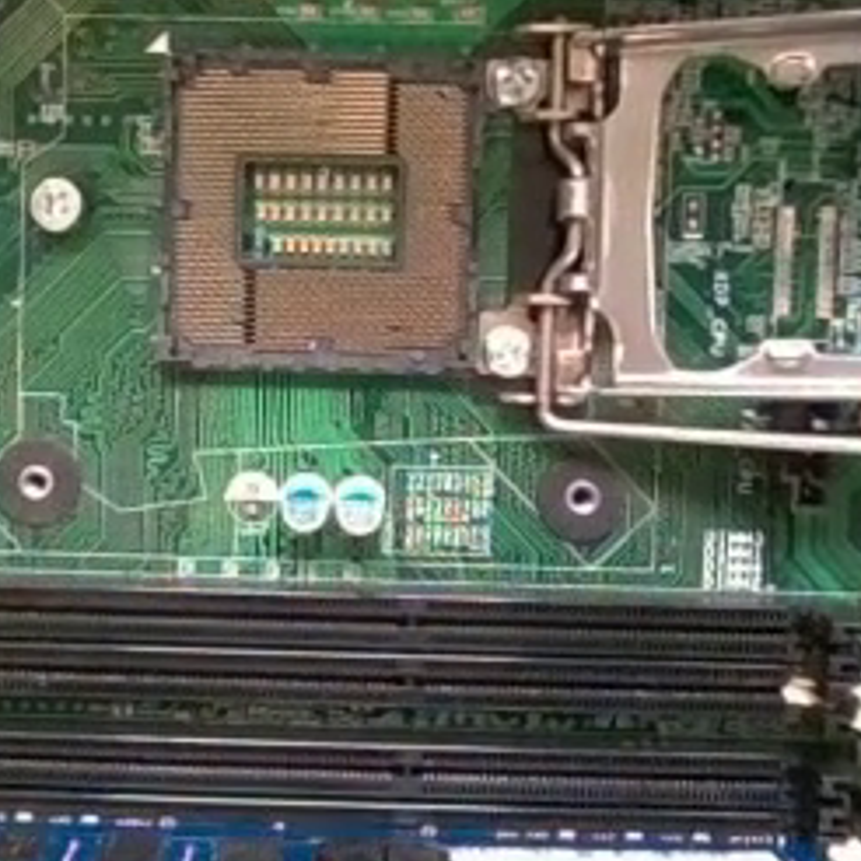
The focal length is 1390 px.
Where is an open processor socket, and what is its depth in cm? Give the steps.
Location: (320, 211)
Endpoints: (317, 370), (327, 62)
Size in pixels = √((327 - 317)² + (370 - 62)²) = 308 px
Actual size ≈ 4.1 cm
Depth = focal length · actual size / size in pixels = 1390 · 4.1 / 308 = 18.5 cm
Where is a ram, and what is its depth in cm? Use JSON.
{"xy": [215, 855], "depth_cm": 17.9}
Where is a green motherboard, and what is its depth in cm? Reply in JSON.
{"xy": [43, 355], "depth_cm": 19.0}
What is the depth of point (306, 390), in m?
0.190
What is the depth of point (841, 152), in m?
0.186
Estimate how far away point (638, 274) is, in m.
0.180
